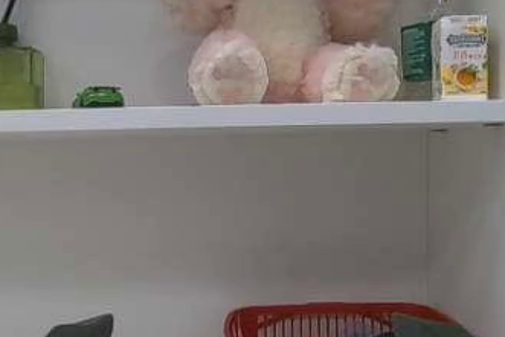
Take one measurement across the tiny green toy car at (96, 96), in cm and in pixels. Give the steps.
Physical size ~ 4.3 cm
Opposite edges: (75, 96), (124, 96)
Size in pixels = 124 - 75 = 49 px
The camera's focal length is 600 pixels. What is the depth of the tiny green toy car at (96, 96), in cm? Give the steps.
Depth = focal length * physical size / size in pixels = 600 * 4.3 / 49 = 52.7 cm
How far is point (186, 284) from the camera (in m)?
0.74
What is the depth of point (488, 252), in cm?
57.2
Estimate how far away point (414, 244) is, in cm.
74.2
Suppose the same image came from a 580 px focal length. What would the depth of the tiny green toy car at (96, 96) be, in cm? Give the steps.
Depth = focal length * physical size / size in pixels = 580 * 4.3 / 49 = 50.9 cm
